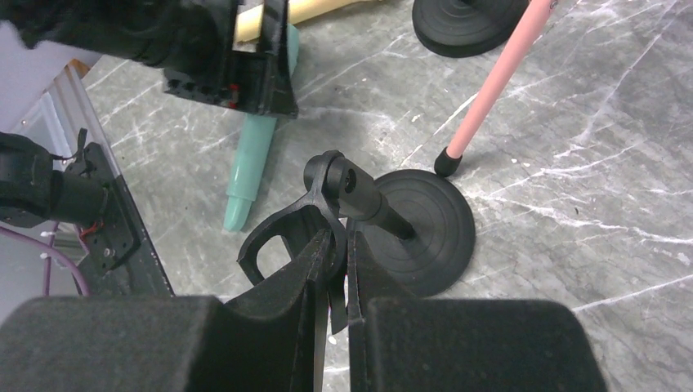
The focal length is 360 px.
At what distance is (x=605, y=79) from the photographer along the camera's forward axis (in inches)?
11.47

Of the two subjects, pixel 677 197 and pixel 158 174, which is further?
pixel 158 174

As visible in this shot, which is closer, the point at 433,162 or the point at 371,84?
the point at 433,162

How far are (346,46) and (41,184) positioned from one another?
37.0cm

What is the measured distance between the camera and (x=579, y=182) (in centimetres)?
28.1

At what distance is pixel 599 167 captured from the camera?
27.8 cm

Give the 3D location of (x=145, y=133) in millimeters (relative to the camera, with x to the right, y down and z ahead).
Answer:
(-290, -85, 492)

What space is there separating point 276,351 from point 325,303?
0.052 m

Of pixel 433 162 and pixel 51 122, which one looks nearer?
pixel 433 162

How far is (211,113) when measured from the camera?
45.1cm

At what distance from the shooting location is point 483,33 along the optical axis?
328 mm

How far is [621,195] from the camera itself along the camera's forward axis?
0.268 metres

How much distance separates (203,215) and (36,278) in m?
0.302

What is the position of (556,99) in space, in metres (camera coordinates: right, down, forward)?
(0.175, -0.082, 0.302)

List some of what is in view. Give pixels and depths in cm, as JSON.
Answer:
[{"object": "black clip", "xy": [271, 232], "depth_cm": 14.9}]

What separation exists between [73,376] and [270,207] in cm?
36.1

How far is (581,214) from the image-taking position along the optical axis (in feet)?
0.902

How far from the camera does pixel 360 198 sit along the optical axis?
0.563 ft
